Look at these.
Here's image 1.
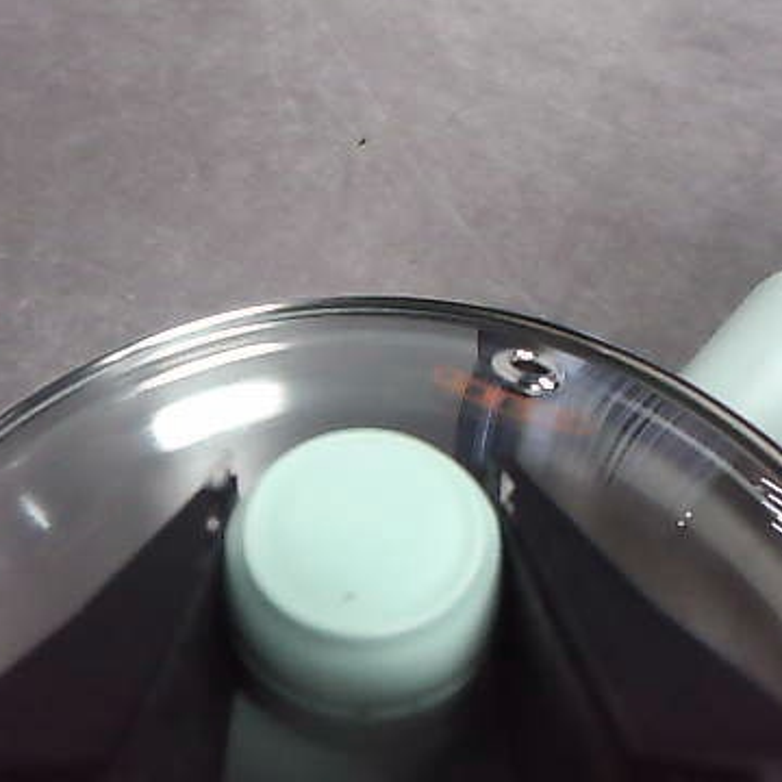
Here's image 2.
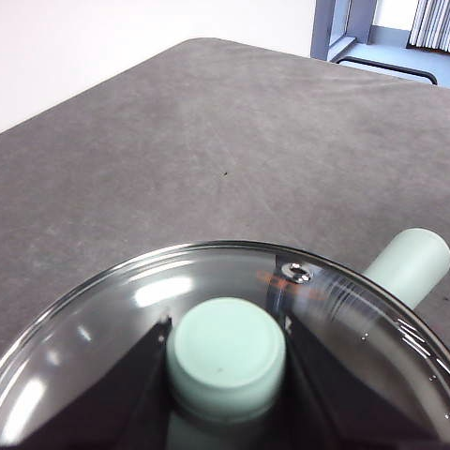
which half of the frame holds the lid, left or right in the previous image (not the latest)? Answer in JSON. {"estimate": "left"}
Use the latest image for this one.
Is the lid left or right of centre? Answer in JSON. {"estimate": "left"}
